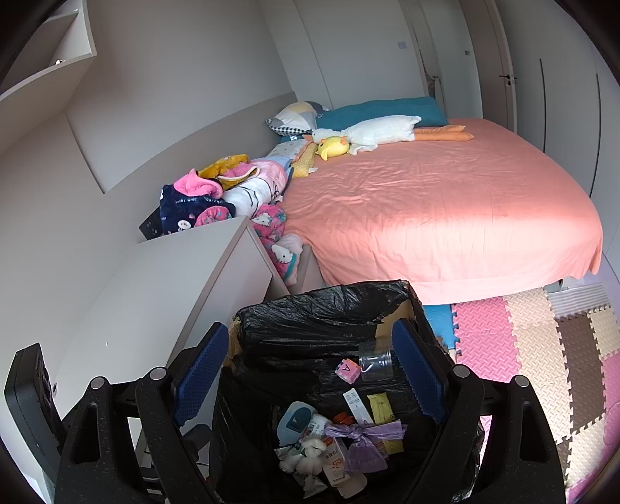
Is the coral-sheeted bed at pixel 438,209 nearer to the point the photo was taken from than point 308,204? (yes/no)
Yes
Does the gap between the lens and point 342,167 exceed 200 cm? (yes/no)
No
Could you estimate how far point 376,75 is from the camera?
207.1 cm
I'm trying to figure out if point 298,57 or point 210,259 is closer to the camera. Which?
Point 210,259
